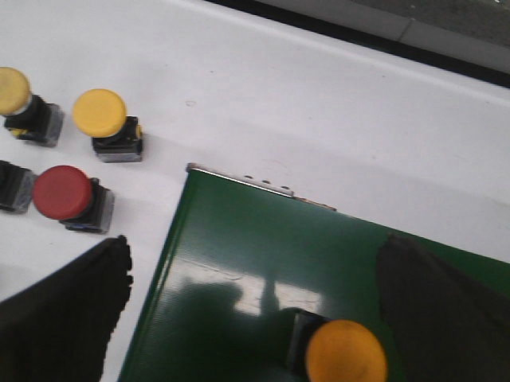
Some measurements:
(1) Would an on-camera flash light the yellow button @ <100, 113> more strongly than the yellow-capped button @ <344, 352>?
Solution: No.
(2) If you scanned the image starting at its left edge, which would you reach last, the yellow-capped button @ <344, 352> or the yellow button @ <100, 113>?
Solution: The yellow-capped button.
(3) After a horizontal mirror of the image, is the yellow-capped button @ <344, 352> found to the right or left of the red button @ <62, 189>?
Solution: Left.
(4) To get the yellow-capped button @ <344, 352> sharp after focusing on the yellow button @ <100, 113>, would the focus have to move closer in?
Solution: Yes.
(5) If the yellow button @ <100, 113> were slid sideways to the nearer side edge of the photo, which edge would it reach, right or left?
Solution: Left.
